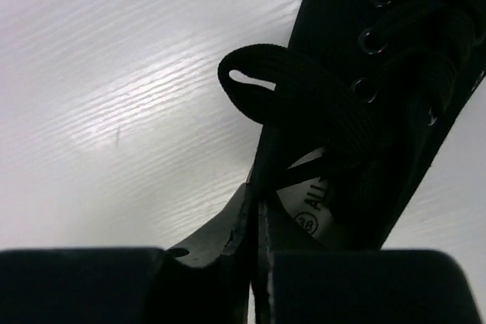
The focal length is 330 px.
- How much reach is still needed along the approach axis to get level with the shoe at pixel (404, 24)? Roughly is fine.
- about 2 in
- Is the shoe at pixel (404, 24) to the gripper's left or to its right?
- right
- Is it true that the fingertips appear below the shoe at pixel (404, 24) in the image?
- yes
